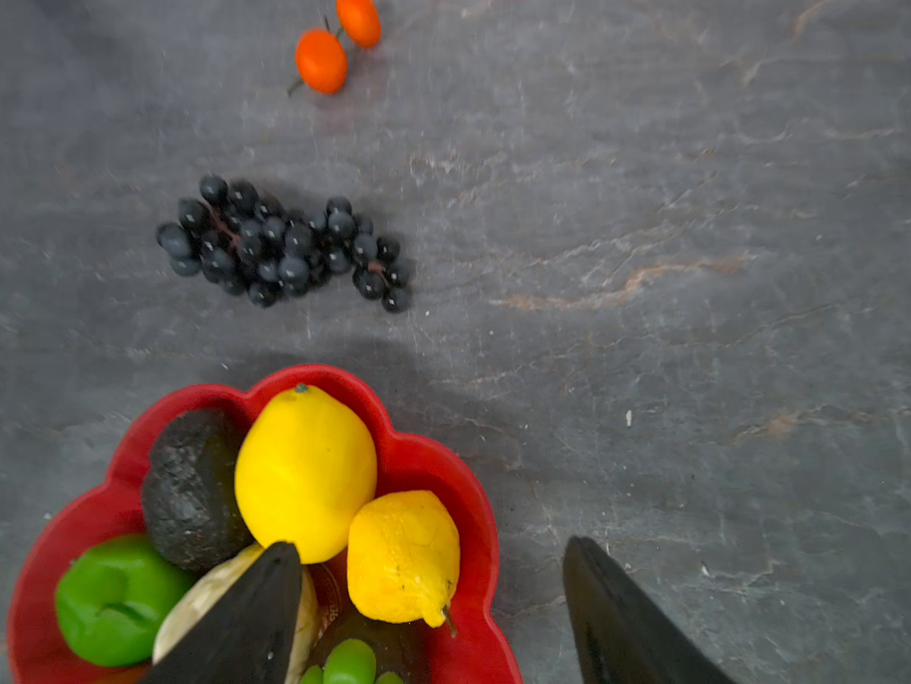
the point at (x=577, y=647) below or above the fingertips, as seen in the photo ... below
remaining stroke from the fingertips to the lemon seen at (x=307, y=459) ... 0.072 m
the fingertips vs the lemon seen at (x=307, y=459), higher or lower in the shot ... lower
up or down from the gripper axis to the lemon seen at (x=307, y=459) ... down
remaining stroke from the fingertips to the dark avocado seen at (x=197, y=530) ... 0.065 m
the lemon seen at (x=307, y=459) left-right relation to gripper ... left
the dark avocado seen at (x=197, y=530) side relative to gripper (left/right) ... left
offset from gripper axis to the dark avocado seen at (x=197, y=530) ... 0.116 m left, 0.073 m down
